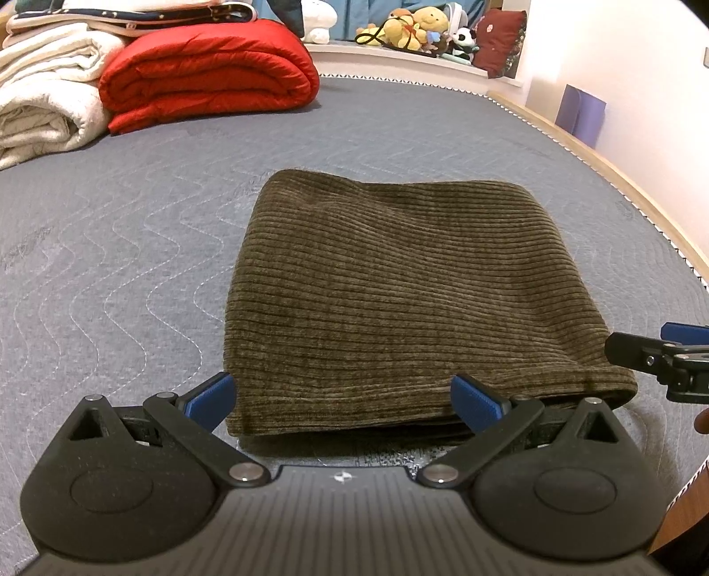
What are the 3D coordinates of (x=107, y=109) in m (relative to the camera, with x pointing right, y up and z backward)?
(-0.651, 0.510, -0.606)

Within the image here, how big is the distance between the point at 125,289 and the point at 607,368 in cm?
45.4

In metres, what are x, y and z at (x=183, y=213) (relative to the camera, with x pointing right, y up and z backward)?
(-0.224, 0.115, -0.400)

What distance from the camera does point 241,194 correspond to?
1.435ft

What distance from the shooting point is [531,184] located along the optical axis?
567 millimetres

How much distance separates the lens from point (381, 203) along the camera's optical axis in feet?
1.027

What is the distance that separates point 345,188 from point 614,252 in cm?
49.0

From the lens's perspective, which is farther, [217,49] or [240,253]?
[217,49]

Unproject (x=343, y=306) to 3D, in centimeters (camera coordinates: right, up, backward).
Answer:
(-0.3, -0.6, -22.5)

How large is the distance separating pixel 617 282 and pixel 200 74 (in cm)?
94.8

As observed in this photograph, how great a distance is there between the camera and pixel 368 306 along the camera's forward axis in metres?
0.228

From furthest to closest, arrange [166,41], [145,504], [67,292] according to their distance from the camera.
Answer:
[166,41] > [67,292] > [145,504]

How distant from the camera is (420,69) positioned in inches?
44.30

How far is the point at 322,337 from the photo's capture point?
0.211 meters

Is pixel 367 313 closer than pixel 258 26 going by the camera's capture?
Yes

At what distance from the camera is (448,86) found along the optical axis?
118.5 centimetres

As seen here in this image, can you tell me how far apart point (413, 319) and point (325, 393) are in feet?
0.271

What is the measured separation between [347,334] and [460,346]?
8.1 centimetres

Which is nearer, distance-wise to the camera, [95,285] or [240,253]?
[240,253]

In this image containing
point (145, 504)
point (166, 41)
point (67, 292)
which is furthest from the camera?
point (166, 41)

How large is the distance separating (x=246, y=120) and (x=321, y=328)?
68.2 cm

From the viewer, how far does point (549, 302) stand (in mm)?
256

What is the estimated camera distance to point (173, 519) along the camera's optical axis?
44mm
